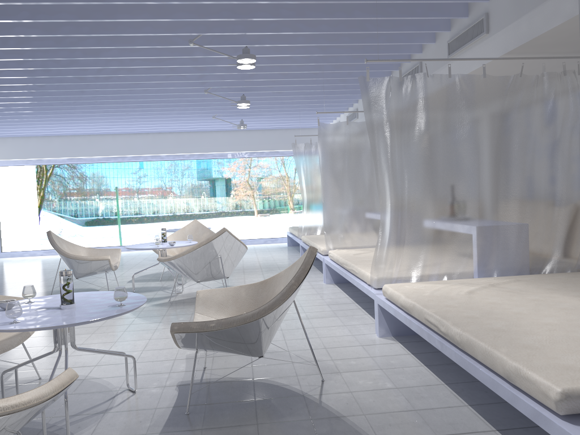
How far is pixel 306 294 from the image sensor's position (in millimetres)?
5252

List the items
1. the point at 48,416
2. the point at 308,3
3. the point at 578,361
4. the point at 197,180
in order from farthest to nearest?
the point at 197,180, the point at 308,3, the point at 48,416, the point at 578,361

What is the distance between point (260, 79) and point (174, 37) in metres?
1.64

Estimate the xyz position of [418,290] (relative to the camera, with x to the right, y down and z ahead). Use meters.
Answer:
(0.81, 0.46, 3.18)

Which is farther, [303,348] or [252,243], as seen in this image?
[252,243]

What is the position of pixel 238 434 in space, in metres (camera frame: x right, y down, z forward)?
(-0.23, 0.96, 2.22)

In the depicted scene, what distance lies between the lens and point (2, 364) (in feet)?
11.0

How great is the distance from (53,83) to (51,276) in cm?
295

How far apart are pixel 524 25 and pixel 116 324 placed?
12.8ft

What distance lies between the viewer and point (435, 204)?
3628 mm

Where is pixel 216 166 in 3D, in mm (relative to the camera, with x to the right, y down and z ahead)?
(-1819, -1247, 12360)

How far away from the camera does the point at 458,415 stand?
7.57ft

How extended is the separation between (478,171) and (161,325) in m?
2.79

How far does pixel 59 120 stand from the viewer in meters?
8.54

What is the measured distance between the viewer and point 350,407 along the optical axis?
2.44 meters

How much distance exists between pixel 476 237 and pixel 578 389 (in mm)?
2153

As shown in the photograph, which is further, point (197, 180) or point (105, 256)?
point (197, 180)

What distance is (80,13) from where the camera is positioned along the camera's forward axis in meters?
3.86

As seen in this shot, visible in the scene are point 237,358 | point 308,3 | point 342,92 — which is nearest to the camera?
point 237,358

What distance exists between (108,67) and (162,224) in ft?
24.1

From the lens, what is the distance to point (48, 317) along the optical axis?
2.29 meters

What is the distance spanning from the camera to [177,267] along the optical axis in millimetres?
4951
